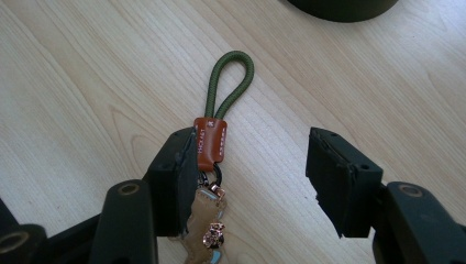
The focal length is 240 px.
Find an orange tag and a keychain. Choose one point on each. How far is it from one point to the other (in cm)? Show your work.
Orange tag: at (211, 127), depth ≈ 18.0 cm
Keychain: at (202, 241), depth ≈ 17.1 cm
Offset across the image ≈ 8.2 cm
Depth offset = 18.0 - 17.1 = 0.9 cm
Distance = sqrt(offset across the image^2 + depth offset^2) = sqrt(8.2^2 + 0.9^2) = 8.2 cm
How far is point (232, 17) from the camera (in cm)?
21.5
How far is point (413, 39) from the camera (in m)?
0.22
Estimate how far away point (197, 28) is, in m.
0.21
